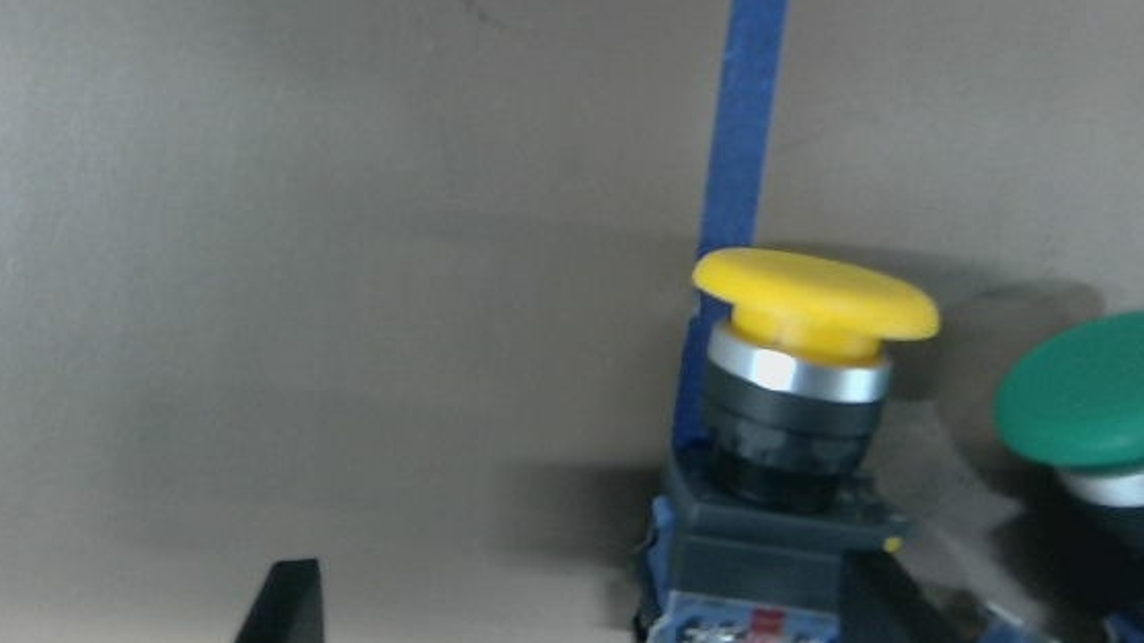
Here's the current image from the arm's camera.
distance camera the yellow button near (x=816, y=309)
~14.8cm.
